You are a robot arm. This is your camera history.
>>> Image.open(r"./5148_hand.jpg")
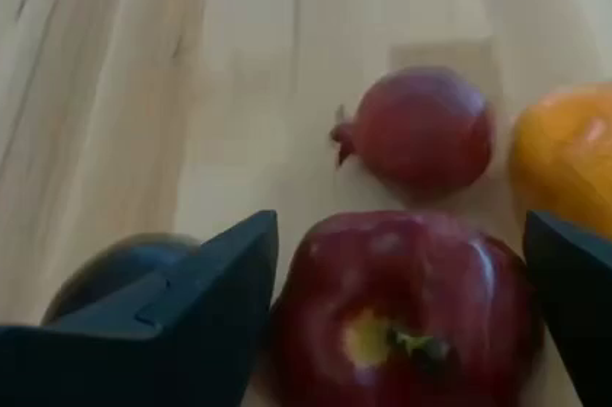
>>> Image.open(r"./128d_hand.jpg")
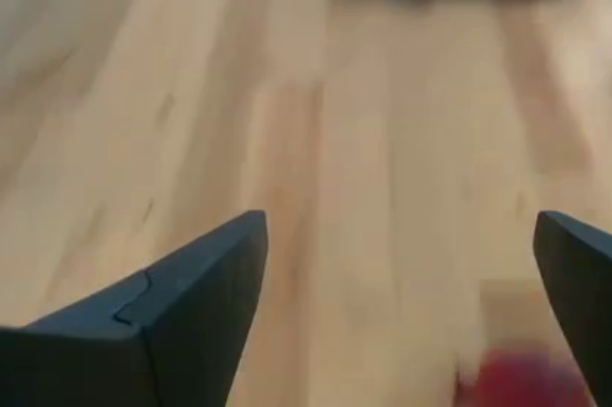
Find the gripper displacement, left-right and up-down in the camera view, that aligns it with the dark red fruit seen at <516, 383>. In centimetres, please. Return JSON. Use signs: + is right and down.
{"right_cm": 6.1, "down_cm": 12.5}
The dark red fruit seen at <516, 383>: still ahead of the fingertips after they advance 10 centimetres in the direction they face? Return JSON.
{"answer": false}
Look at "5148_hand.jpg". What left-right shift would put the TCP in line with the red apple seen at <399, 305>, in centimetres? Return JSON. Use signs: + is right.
{"right_cm": -0.4}
